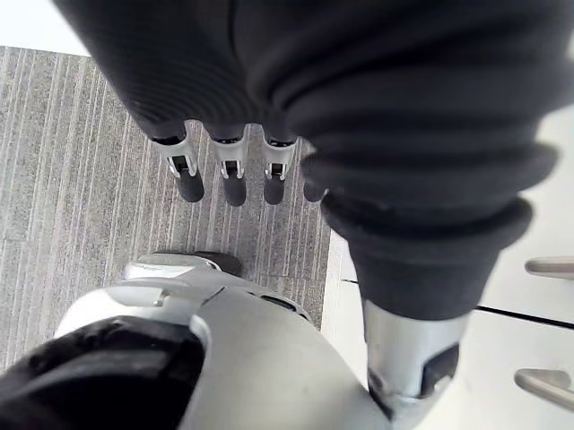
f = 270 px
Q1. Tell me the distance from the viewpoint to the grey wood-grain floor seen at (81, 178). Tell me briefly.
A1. 52.6 cm, roughly.

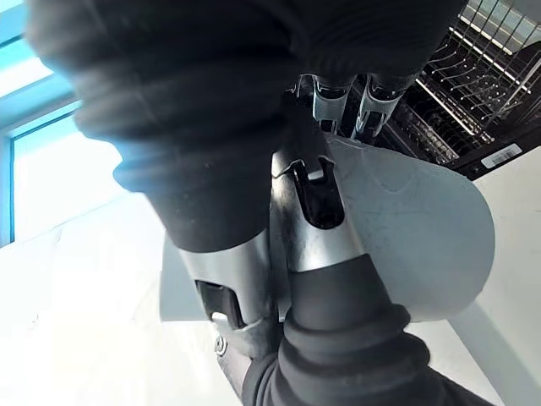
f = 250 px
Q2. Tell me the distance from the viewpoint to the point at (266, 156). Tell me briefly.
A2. 5.8 cm, roughly.

